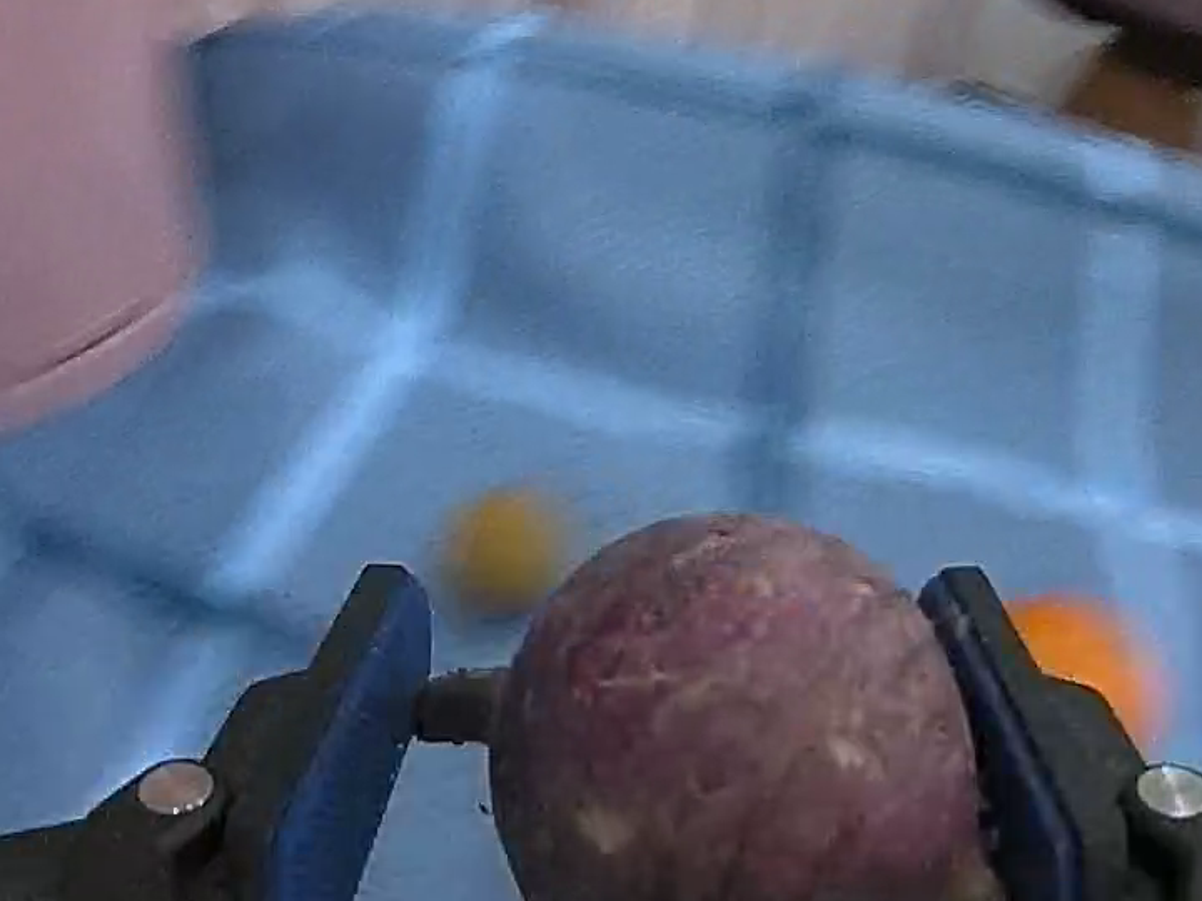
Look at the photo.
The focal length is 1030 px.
**Question:** With only the camera's flash as light, would the small yellow fruit at [501, 554] receive more flash light than the purple fruit at [733, 780]?
**Answer:** no

**Question:** If the camera were level and pointing due south, would the orange at [1075, 636] be toward the west or east?
**Answer:** west

**Question:** To increase the gap between the purple fruit at [733, 780] and the orange at [1075, 636] by moving only the purple fruit at [733, 780], do I sweep it left or right in the image?
**Answer:** left

**Question:** If a depth image from this camera shows near things brighter, would the orange at [1075, 636] appear darker than the purple fruit at [733, 780]?
**Answer:** yes

